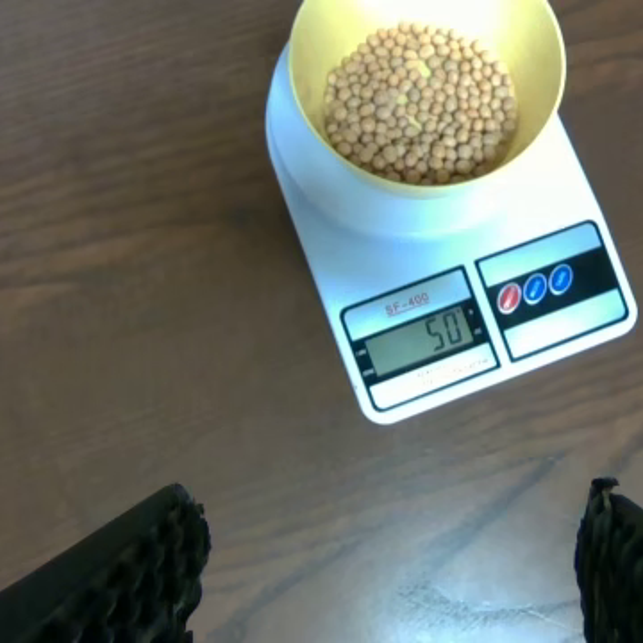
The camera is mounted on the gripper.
Q1. How should the TCP move vertically in its camera image, up or down, to point straight at the pale-yellow bowl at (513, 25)?
A1. up

Q2. In a straight line, how far is the white scale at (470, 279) from the fingertips in millimeters? No need to be exact.
A2. 211

Q3. Question for the scene: gripper goes 500 millimeters ahead in its facing direction — is the pale-yellow bowl still beyond it? (Y/N)
A3. N

Q4. am i left of the pale-yellow bowl
(Y/N)
A4. Y

